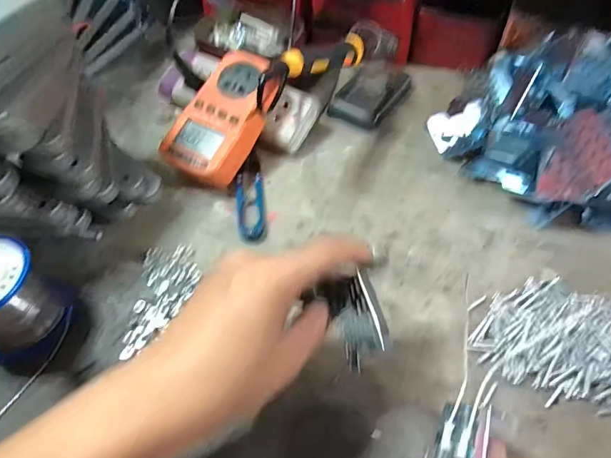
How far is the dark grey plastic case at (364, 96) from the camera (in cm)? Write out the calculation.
Edge pixels: (395, 66), (346, 122)
Actual span: about 8.7 cm
Apparent span = sqrt((395 - 346)^2 + (122 - 66)^2) = 74 px
Focal length: about 400 px
Distance from the camera = focal length * actual span / apparent span = 400 * 8.7 / 74 = 47.0 cm
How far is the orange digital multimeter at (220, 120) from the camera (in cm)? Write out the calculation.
Edge pixels: (266, 57), (188, 176)
Actual span: about 13.7 cm
Apparent span = sqrt((266 - 188)^2 + (176 - 57)^2) = 142 px
Distance from the camera = focal length * actual span / apparent span = 400 * 13.7 / 142 = 38.6 cm
